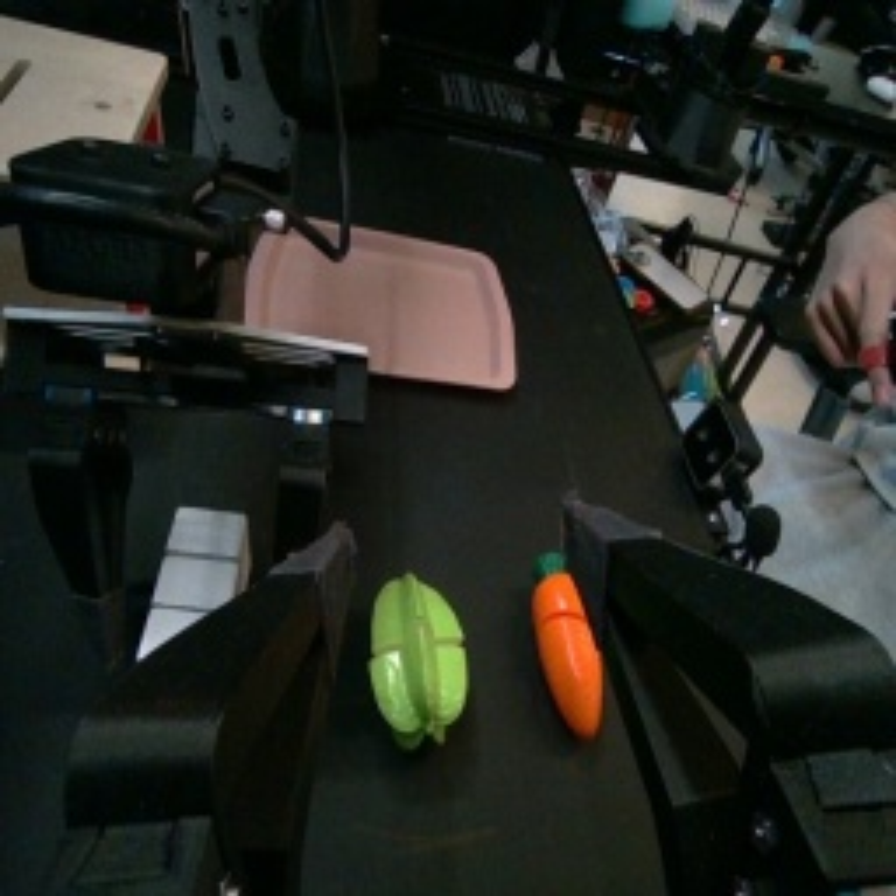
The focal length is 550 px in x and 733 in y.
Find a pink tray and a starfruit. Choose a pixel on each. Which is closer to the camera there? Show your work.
Pink tray: at (421, 309), depth ≈ 48.7 cm
Starfruit: at (418, 666), depth ≈ 25.8 cm
Depths: 25.8 < 48.7
Closer to the camera: starfruit
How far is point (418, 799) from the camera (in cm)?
27.9
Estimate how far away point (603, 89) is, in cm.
86.6
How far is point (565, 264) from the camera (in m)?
0.58
